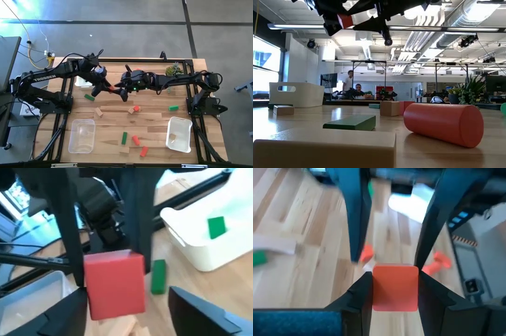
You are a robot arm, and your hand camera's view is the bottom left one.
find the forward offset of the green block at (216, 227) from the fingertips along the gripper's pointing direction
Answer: I'd say 299 millimeters.
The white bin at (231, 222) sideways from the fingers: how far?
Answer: 240 millimeters right to line up with the white bin at (231, 222).
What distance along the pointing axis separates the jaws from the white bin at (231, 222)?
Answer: Roughly 322 millimeters.
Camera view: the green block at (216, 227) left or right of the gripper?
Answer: That's right.
